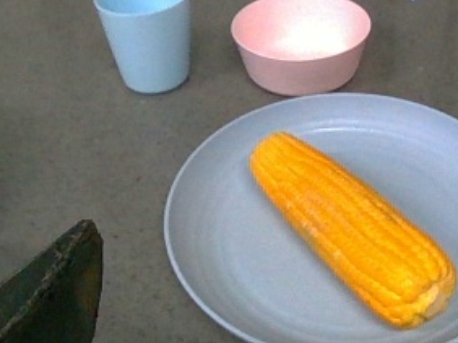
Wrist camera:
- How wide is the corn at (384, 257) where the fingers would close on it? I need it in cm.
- 4.8 cm
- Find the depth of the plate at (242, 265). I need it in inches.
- 15.1 in
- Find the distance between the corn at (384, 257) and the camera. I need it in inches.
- 13.3 in
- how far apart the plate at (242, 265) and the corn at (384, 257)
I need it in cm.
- 9.2 cm
